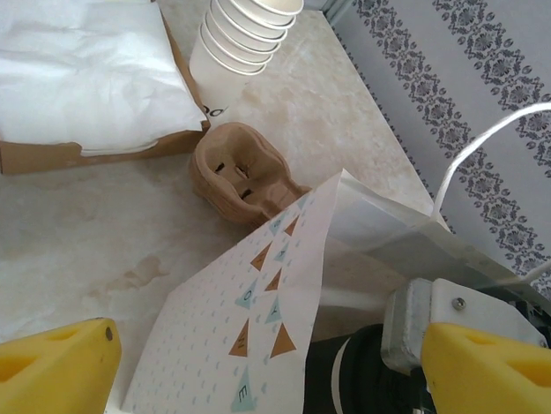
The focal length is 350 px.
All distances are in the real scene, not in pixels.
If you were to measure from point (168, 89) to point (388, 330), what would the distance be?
0.352 metres

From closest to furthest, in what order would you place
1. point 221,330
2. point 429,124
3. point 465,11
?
point 221,330 → point 465,11 → point 429,124

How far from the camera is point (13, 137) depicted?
11.35 inches

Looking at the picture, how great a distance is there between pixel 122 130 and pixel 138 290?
0.540 ft

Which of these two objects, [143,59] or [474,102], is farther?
[474,102]

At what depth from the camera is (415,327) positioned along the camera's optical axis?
6.10 inches

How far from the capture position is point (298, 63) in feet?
2.181

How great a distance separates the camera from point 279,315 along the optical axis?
0.496 feet

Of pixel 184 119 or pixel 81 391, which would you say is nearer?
pixel 81 391

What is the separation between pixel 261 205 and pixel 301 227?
0.708 feet

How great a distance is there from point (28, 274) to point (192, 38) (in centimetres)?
40.9

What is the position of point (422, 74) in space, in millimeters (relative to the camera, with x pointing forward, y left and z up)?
(746, -315, 283)

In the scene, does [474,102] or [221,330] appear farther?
[474,102]

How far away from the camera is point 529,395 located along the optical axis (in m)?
0.058

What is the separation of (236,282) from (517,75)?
0.677 meters

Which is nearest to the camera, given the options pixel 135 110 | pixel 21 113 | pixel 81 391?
pixel 81 391

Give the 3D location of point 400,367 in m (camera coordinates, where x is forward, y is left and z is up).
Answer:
(0.161, -0.058, -0.075)

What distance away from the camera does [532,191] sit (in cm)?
64.8

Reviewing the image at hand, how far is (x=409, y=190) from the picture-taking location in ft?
2.256

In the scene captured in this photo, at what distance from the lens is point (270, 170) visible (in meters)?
0.426

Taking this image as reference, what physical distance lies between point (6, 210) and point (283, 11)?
1.046 feet

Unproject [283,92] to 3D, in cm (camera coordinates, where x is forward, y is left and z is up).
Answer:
(60.1, -1.4, 19.8)

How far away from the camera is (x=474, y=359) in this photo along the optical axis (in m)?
0.072
